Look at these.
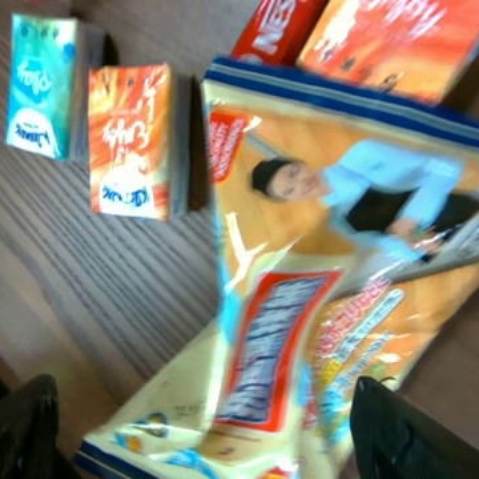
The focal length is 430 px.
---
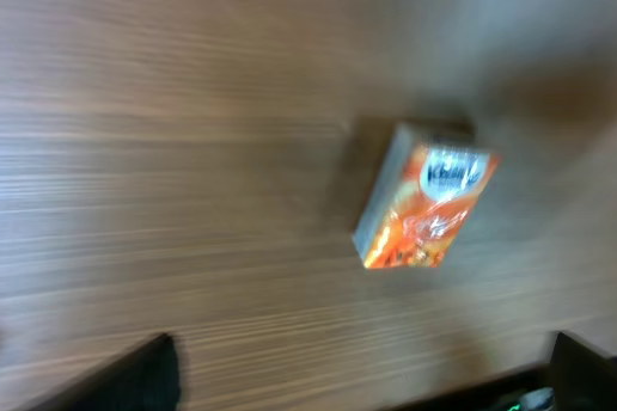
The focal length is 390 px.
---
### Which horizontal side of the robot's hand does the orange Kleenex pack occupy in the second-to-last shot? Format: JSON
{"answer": "left"}

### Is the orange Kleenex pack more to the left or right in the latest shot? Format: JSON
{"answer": "right"}

